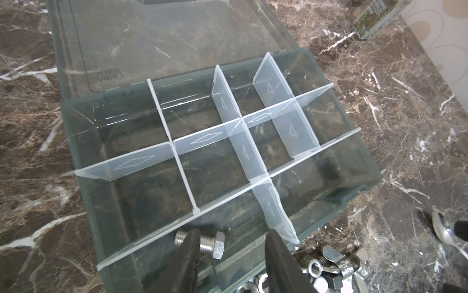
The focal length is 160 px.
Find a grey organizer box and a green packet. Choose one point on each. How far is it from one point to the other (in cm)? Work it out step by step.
Grey organizer box: pixel (233, 151), depth ≈ 21.7 cm
Green packet: pixel (382, 10), depth ≈ 31.7 cm
Offset in the image plane ≈ 38.4 cm
Depth offset = 31.7 - 21.7 = 10.0 cm
Total distance = sqrt(offset in the image plane^2 + depth offset^2) = sqrt(38.4^2 + 10.0^2) = 39.7 cm
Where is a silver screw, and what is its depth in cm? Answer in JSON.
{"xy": [212, 244], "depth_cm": 16.1}
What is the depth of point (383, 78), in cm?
34.5
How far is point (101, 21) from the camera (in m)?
0.225
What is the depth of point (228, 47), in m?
0.267
